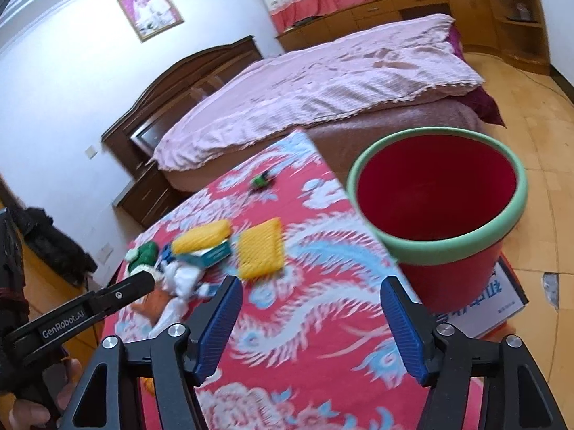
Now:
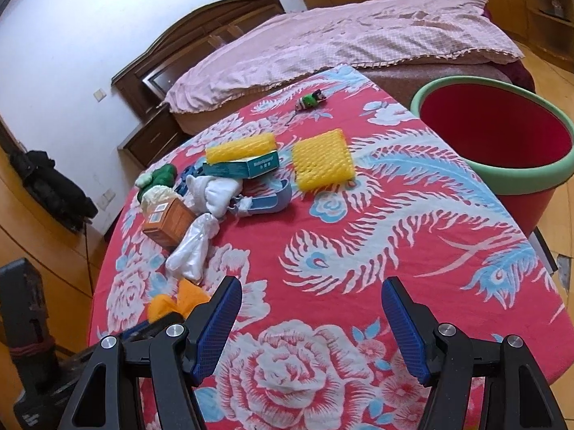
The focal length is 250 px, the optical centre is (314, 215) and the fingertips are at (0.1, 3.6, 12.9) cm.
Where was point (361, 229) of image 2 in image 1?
[282, 315]
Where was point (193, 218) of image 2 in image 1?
[168, 298]
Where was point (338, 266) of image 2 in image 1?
[265, 345]
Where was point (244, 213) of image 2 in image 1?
[203, 298]
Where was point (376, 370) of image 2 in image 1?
[286, 423]
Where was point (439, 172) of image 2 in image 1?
[352, 259]
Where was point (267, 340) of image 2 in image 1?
[220, 396]
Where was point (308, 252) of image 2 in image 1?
[247, 332]
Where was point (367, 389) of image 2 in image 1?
out of view
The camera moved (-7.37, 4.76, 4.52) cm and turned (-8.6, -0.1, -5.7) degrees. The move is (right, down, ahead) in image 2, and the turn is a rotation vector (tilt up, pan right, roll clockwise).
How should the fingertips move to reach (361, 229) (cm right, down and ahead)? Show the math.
Same point in image 1: (282, 315)
Lens distortion: small
Without the rotation = (282, 315) rotated by (8.6, 0.1, 5.7) degrees = (276, 270)
Parallax in x = 276 − 361 = -85 px
Pixels from centre = 276 − 314 = -38 px
Depth = (focal length × move right − pixels from centre × move ahead) / parallax = (250 × (-7.37) − (-38) × 4.52) / (-85) = (-1842.5 − (-171.76)) / (-85) = -1670.74 / (-85) = 19.7 cm
Right of the camera = (x − centre x) × depth / focal length = (361 − 314) × 19.7 / 250 = 3.7 cm
Down from the camera = (y − centre y) × depth / focal length = (229 − 215) × 19.7 / 250 = 1.1 cm
From the fingertips = (right, down, depth) − fingertips = (3.7, 1.1, 19.7) − (0.1, 3.6, 12.9) = (3.6, -2.5, 6.8) cm
Would closing now pinch that exact spot? no
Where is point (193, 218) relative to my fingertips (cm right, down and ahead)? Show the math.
Same point in image 1: (168, 298)
Lens distortion: too large to triangulate
Depth by eye ≈ 26.6 cm
Right of the camera ≈ -14.0 cm
Down from the camera ≈ 0.4 cm
From the fingertips = (right, down, depth) − fingertips = (-14.0, 0.4, 26.6) − (0.1, 3.6, 12.9) = (-14.1, -3.2, 13.7) cm
Would closing now pinch that exact spot? no
